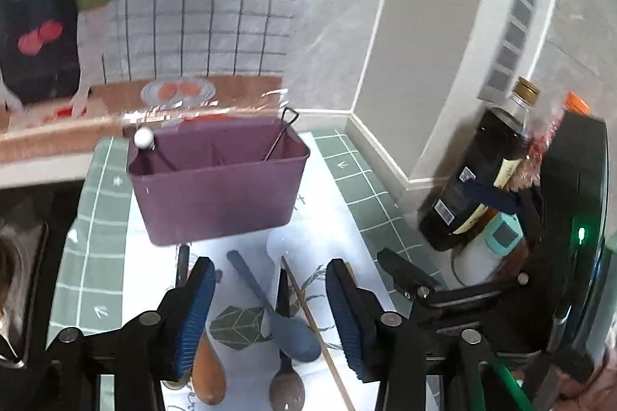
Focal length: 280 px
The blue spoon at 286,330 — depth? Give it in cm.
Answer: The blue spoon at 286,330 sits about 25.0 centimetres away.
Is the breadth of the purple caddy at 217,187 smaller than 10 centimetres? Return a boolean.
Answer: False
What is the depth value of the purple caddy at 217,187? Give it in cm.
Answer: Approximately 28.2 centimetres.
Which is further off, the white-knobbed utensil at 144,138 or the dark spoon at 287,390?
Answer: The more distant is the white-knobbed utensil.
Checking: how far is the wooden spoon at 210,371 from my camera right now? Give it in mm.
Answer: 215 millimetres from the camera.
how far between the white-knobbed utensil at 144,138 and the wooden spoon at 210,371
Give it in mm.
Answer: About 242 millimetres apart.
